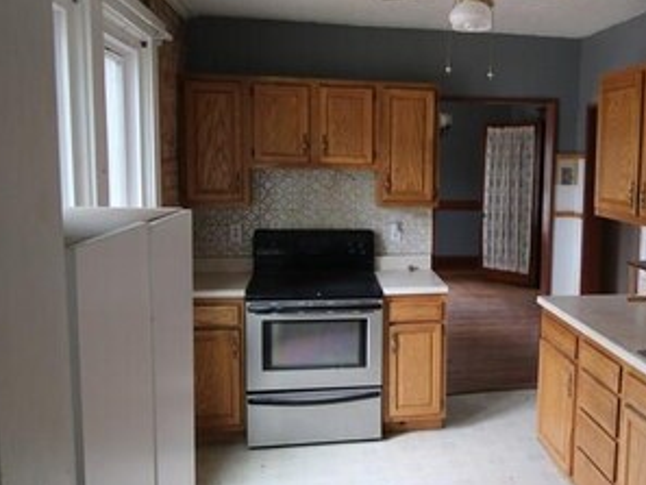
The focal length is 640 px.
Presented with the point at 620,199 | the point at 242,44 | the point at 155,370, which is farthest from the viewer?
the point at 242,44

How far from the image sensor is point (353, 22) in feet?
13.9

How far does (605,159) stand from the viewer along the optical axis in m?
3.06

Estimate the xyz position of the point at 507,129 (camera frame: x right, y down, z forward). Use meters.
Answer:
(2.28, -1.39, 7.62)

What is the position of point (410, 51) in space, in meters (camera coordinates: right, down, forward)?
(0.61, -1.31, 4.34)

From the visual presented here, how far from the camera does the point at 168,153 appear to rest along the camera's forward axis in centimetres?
374

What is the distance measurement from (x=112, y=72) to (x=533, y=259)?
5555mm

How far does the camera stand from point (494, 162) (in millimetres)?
7891

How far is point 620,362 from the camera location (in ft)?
8.01

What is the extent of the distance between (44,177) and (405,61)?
3.93 m

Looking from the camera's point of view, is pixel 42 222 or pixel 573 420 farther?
pixel 573 420

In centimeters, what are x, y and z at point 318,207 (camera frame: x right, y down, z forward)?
(0, -23, 437)

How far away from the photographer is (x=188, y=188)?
406cm

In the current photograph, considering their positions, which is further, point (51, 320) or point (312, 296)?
point (312, 296)

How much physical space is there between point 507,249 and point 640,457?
5.55 meters

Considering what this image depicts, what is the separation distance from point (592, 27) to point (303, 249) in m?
2.40

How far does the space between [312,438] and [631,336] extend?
1920mm

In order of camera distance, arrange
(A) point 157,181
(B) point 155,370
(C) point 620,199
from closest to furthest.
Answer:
1. (B) point 155,370
2. (C) point 620,199
3. (A) point 157,181

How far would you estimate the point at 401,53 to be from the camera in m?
4.34

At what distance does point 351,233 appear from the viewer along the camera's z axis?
430 cm

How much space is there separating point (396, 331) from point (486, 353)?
167cm

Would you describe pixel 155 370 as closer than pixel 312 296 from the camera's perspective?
Yes

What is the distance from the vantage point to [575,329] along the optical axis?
2.87 m
